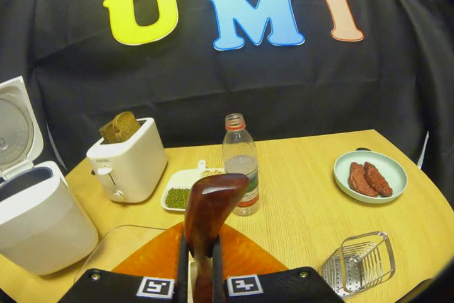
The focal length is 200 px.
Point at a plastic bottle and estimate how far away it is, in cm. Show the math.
Location: (241, 166)
Opposite edges: (224, 165), (257, 162)
Size in pixels = sqrt((257 - 224)^2 + (165 - 162)^2) = 33 px
Actual size ≈ 5.7 cm
Depth = focal length * actual size / size in pixels = 200 * 5.7 / 33 = 34.5 cm
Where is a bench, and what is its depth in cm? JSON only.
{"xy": [297, 222], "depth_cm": 32.7}
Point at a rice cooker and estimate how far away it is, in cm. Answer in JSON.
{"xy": [34, 216], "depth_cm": 20.2}
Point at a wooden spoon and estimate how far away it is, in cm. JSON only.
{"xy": [206, 216], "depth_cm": 9.3}
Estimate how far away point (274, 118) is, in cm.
76.2
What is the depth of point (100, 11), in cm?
62.7
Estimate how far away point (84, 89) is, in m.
0.794
